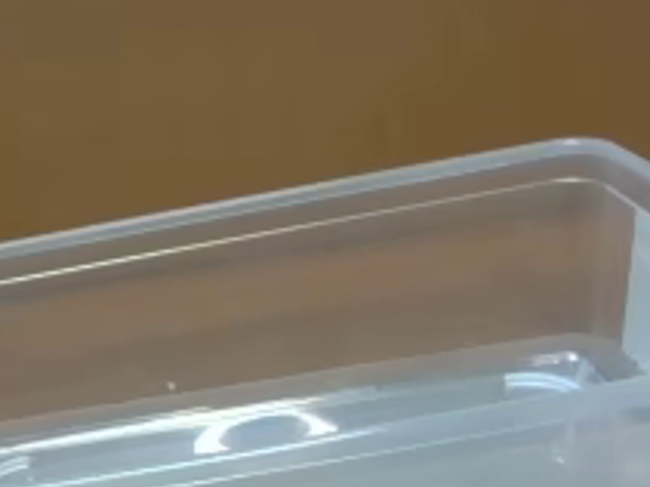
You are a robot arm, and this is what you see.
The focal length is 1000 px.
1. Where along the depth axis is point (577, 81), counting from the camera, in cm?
roughly 62.6 centimeters
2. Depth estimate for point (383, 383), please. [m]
roughly 0.468 meters
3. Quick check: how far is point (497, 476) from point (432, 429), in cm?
roughly 2.7 centimeters
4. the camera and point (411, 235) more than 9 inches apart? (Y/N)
Y
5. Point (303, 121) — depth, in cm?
roughly 61.1 centimeters
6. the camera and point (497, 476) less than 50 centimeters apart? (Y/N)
Y
